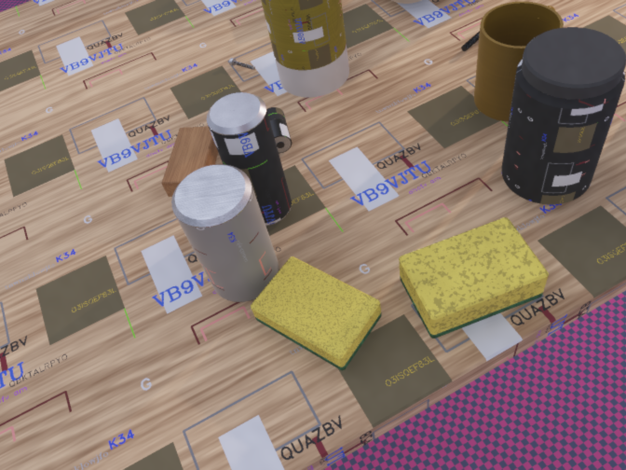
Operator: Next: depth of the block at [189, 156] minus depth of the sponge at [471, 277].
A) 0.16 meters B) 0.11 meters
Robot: A)
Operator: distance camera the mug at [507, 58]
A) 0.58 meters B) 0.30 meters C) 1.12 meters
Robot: A)
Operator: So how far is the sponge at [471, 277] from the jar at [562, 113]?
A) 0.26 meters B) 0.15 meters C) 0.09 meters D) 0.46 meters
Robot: B)
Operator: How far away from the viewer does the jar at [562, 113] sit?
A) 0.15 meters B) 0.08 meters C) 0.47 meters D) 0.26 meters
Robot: C)
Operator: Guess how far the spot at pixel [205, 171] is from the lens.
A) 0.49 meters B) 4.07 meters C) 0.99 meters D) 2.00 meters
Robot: A)
